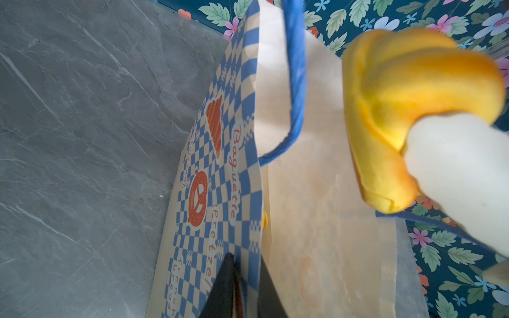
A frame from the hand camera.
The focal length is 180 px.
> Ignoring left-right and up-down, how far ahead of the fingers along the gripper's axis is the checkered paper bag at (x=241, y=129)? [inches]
Roughly 0.8 inches
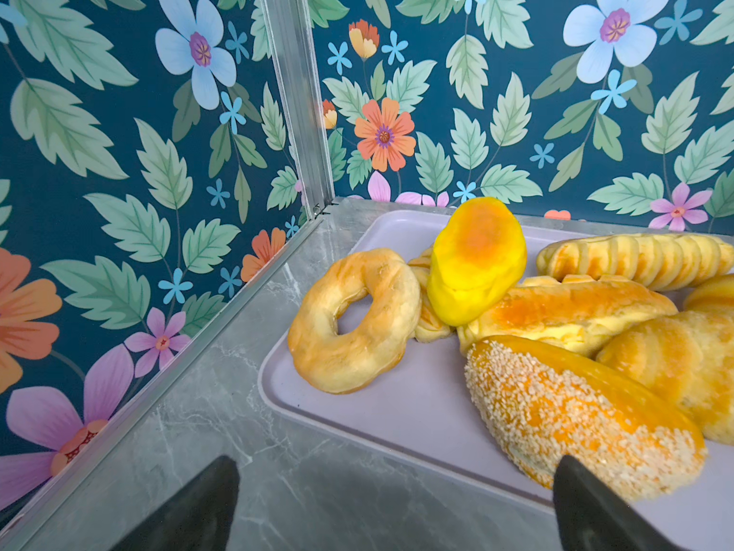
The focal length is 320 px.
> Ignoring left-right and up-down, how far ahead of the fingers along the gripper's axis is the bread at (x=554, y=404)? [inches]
Roughly 1.7 inches
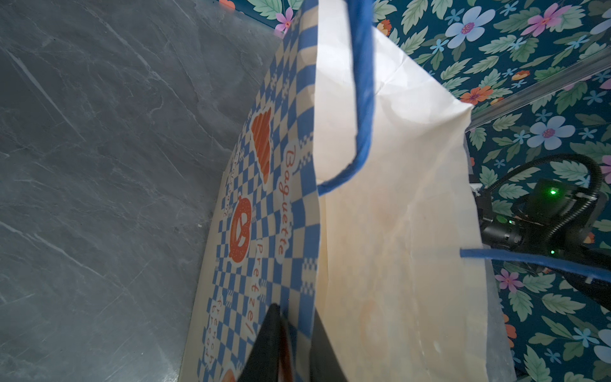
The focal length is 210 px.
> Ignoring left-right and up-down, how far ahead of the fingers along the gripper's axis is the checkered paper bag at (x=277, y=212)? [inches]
Roughly 1.0 inches
